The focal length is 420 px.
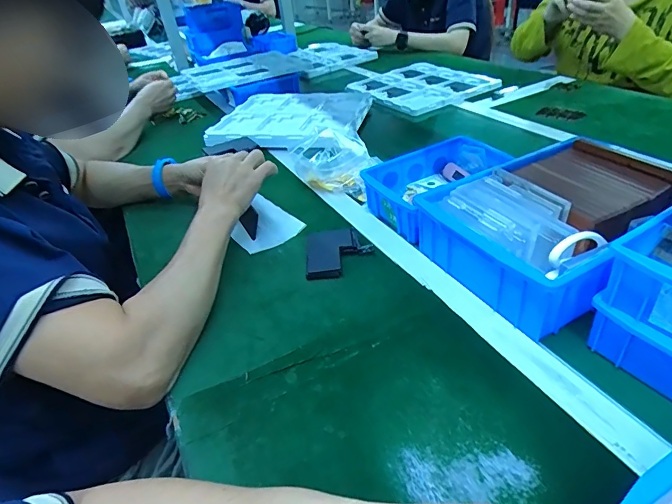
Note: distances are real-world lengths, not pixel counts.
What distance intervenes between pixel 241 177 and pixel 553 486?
18.33 inches

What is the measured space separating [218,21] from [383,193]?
164.7 centimetres

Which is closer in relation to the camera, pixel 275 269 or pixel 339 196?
pixel 275 269

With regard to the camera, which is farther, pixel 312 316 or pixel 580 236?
pixel 312 316

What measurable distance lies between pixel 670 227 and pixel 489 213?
162 mm

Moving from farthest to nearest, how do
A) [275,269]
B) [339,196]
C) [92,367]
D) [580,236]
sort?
[339,196] → [275,269] → [580,236] → [92,367]

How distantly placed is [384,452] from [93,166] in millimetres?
702

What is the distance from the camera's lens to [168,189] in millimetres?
732

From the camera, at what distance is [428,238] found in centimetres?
52.7

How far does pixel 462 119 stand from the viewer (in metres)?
1.056

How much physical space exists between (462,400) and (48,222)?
48.9 centimetres

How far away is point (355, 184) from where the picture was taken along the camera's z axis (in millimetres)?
686

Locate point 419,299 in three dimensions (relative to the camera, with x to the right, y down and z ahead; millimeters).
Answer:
(95, 53, 476)

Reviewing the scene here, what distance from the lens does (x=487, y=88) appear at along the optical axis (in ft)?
3.514

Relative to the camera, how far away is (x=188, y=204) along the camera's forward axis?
70.0cm

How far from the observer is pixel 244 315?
0.492m

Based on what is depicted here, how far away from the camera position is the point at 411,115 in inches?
39.93

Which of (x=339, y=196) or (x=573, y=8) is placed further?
(x=573, y=8)

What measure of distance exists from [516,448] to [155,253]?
52.9 centimetres

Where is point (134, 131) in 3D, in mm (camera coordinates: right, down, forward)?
(-513, -308, 1069)

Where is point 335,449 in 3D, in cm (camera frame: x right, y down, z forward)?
(0.0, 16.6, 35.2)

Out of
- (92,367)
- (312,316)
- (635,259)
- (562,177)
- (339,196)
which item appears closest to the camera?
(635,259)

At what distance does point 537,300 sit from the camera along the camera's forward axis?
39.3cm
